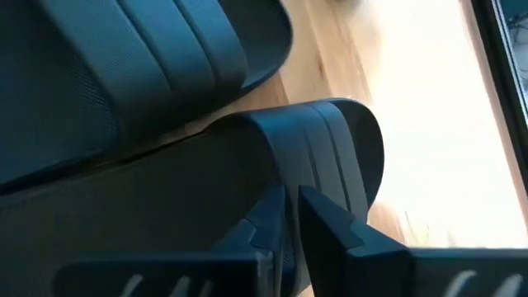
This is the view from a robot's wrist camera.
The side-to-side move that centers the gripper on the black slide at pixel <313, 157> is 1 centimeter right.
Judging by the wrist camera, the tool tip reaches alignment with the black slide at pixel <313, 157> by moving up.
